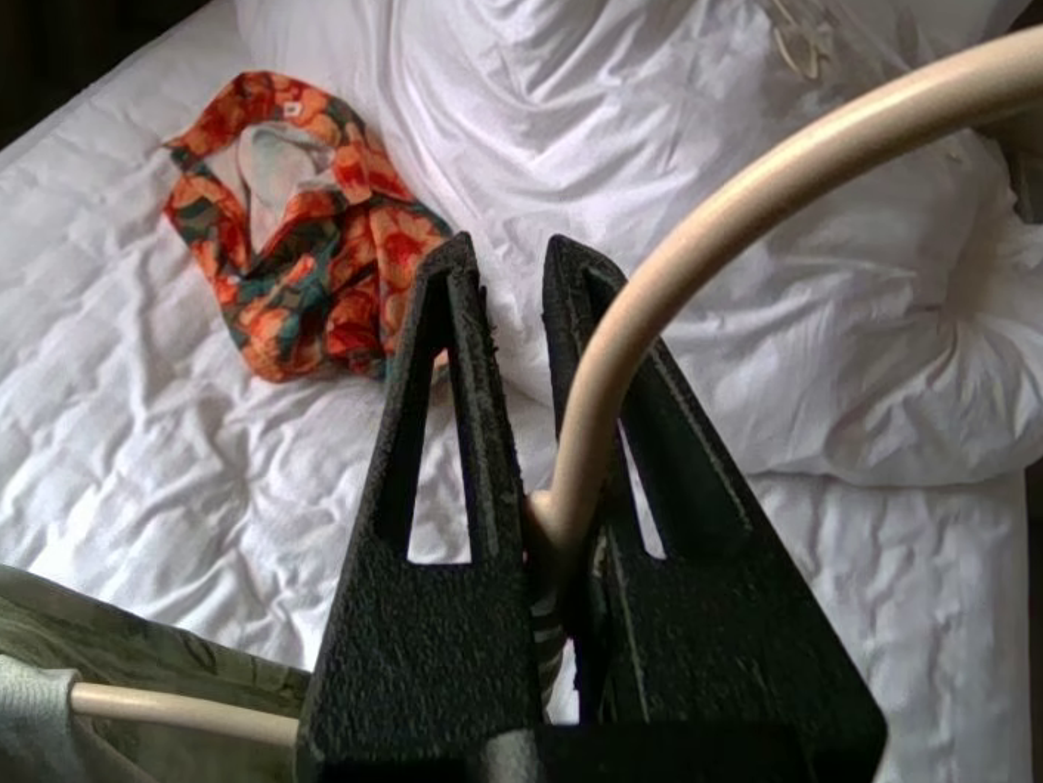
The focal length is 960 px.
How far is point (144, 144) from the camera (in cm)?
108.8
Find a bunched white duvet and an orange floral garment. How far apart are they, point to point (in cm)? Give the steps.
Bunched white duvet: at (811, 310), depth ≈ 87.4 cm
Orange floral garment: at (300, 241), depth ≈ 91.1 cm
Offset across the image ≈ 47.8 cm
Depth offset = 91.1 - 87.4 = 3.7 cm
Distance = √(offset across the image² + depth offset²) = √(47.8² + 3.7²) = 47.9 cm
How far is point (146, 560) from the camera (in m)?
0.764
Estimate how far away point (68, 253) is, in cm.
96.1
